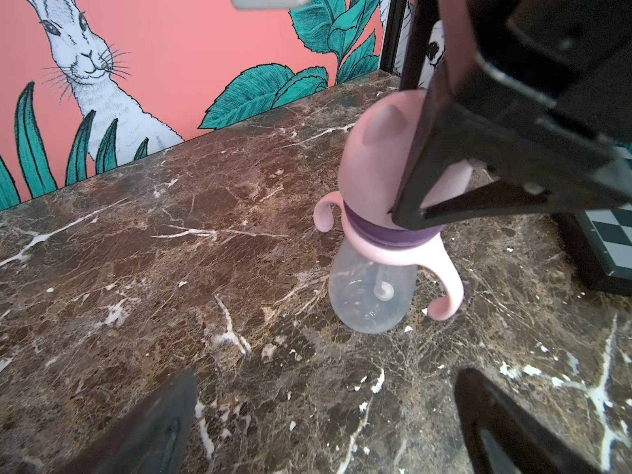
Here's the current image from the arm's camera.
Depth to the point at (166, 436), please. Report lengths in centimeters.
Approximately 8.2 cm.
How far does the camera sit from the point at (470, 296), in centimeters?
Approximately 28.8 cm.
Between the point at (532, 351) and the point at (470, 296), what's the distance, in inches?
Approximately 2.6 in.
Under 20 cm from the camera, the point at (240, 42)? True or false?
False.
